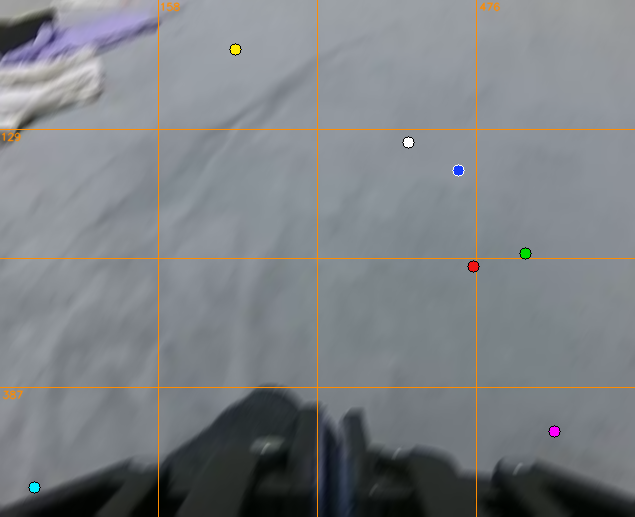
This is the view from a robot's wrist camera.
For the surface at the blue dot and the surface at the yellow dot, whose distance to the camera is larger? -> the surface at the yellow dot
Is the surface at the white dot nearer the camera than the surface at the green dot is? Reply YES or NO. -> NO
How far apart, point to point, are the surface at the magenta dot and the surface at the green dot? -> 0.094 m
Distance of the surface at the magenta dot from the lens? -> 0.173 m
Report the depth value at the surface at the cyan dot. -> 0.187 m
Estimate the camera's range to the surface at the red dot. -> 0.240 m
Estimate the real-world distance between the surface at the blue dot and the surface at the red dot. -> 0.080 m
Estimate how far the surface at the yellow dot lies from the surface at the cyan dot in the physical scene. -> 0.449 m
